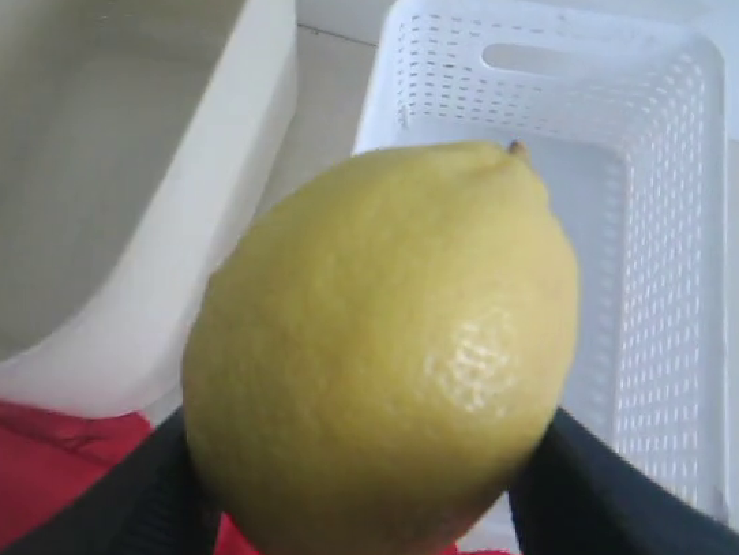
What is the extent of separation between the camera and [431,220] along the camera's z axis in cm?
9.0

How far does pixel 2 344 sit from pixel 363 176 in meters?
0.30

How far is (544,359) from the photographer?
0.10 meters

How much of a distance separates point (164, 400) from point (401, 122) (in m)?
0.19

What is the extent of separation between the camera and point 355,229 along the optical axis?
0.09 m

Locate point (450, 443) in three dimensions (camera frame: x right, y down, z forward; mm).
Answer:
(10, 21, 87)

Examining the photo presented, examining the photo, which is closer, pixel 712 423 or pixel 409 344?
pixel 409 344

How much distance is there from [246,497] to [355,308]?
3.0 centimetres

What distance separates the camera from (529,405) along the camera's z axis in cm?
9.3

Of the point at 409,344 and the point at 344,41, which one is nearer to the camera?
the point at 409,344

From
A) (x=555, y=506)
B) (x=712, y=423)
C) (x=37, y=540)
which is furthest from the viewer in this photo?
(x=712, y=423)

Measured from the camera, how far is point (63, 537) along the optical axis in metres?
0.08

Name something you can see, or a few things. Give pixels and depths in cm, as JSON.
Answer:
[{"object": "white lattice basket", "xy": [603, 126], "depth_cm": 33.3}, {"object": "yellow lemon", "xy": [386, 356], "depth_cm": 8.4}, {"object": "cream bin", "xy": [100, 165], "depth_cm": 36.4}]

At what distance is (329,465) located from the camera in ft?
0.28

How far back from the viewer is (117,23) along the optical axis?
38.8 centimetres

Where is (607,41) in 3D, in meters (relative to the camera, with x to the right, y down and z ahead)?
(0.101, -0.100, 0.288)

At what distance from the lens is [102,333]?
0.21 m

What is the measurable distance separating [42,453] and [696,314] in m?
0.28
